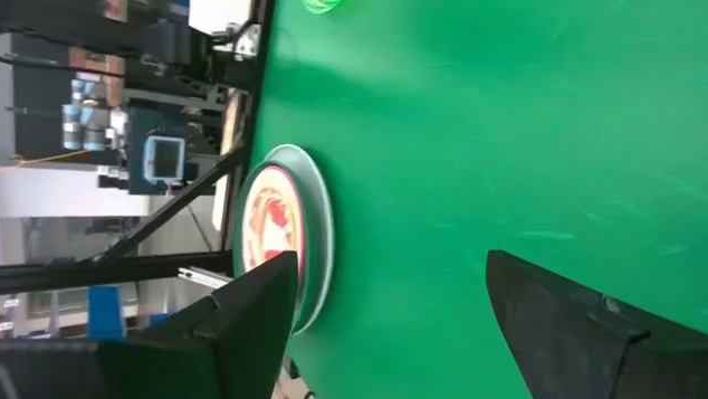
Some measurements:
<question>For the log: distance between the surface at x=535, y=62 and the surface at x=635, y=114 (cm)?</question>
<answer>7.2 cm</answer>
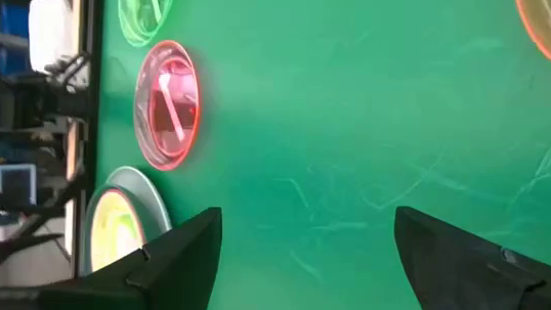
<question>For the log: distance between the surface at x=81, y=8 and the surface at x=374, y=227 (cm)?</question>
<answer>65.2 cm</answer>
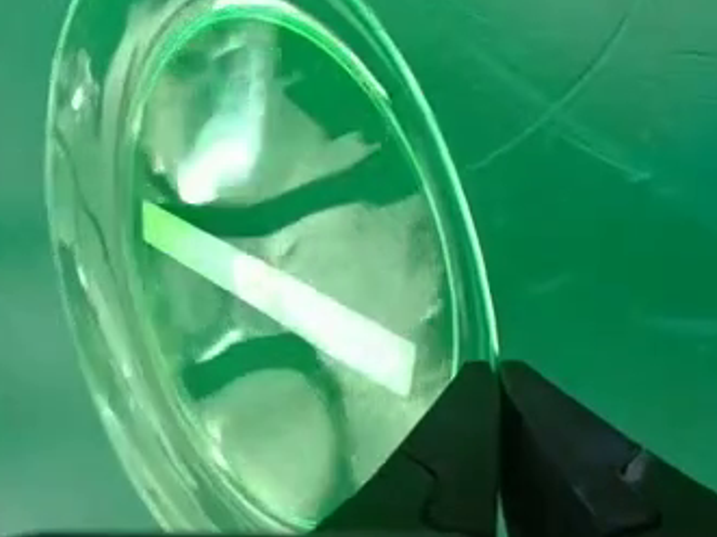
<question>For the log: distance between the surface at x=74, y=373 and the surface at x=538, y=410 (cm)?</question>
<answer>19.8 cm</answer>
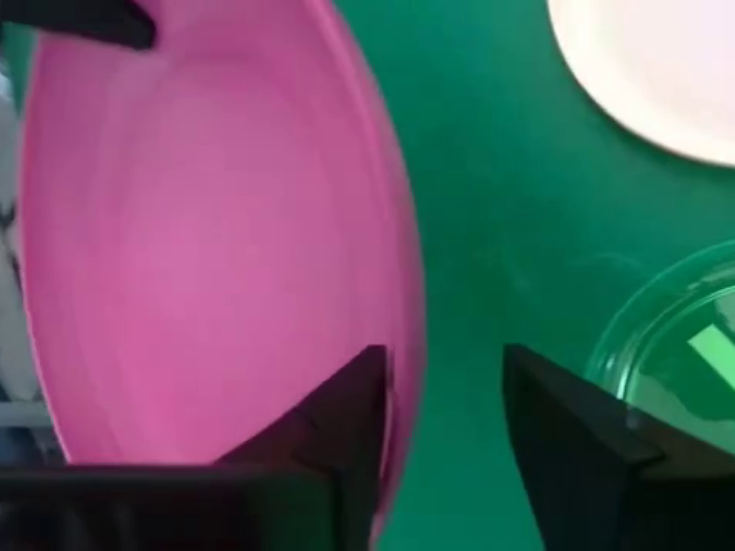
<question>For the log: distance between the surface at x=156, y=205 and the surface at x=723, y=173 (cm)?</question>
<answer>22.2 cm</answer>
